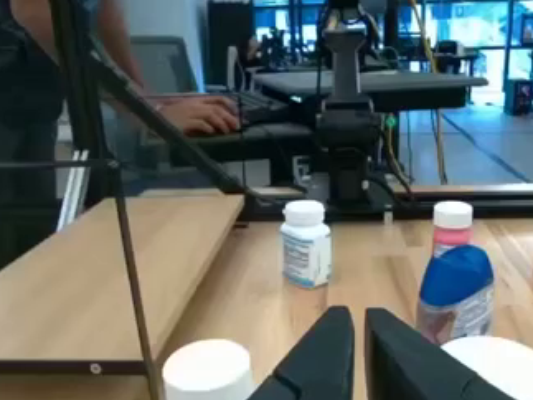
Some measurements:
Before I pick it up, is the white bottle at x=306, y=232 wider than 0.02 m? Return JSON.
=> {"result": true}
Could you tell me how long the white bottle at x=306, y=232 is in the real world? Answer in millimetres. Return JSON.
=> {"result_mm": 89}
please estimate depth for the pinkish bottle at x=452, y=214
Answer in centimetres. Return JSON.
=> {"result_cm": 53.8}
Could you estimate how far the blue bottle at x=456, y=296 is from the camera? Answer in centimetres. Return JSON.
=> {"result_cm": 37.6}
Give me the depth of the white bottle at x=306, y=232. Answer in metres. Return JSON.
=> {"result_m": 0.542}
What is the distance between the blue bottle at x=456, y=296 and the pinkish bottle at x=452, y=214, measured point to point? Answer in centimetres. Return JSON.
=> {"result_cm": 18.0}
